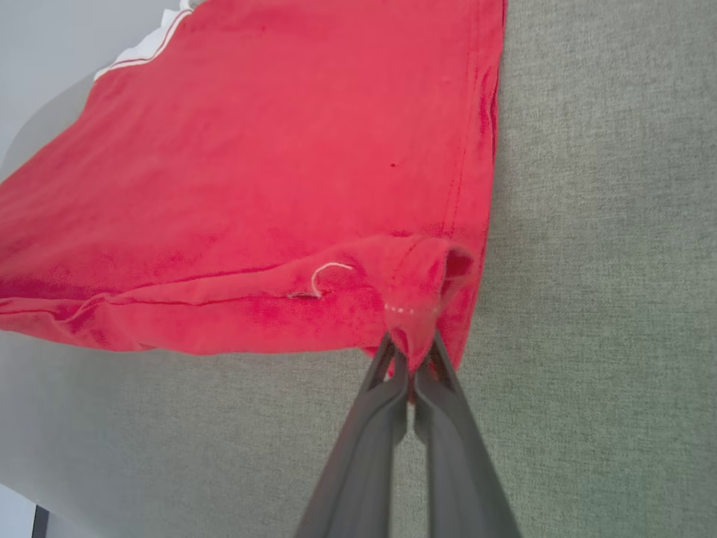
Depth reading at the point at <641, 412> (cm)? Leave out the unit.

12.1

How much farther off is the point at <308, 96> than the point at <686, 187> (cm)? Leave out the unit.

9.8

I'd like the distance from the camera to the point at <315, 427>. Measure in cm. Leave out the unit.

19.0

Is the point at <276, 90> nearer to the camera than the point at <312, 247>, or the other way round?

point at <312, 247>

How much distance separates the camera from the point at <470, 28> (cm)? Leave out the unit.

18.6

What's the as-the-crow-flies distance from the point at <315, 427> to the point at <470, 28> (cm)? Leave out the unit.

22.2

